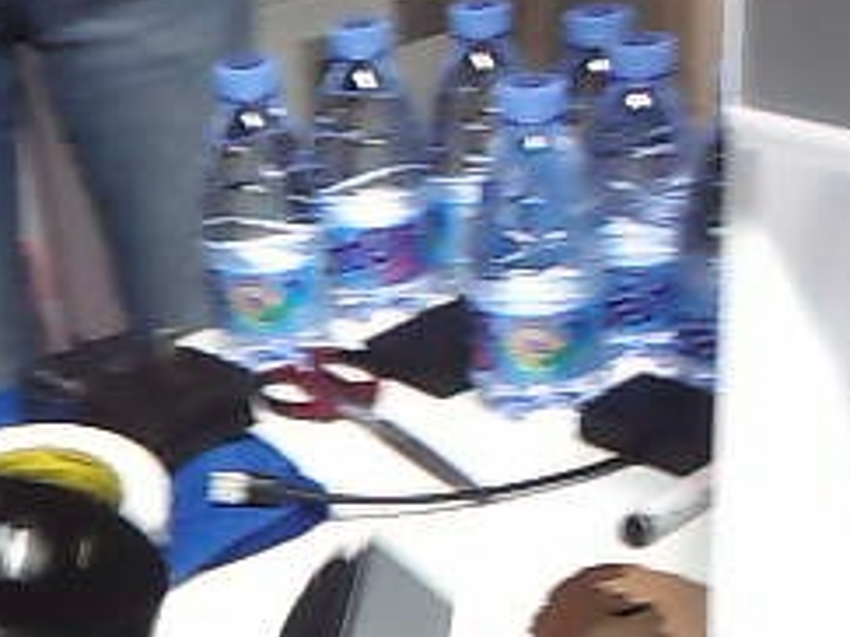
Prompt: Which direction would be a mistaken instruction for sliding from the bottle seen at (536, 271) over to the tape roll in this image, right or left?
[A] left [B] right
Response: [B] right

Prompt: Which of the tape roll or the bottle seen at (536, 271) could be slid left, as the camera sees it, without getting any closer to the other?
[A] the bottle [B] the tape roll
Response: [B] the tape roll

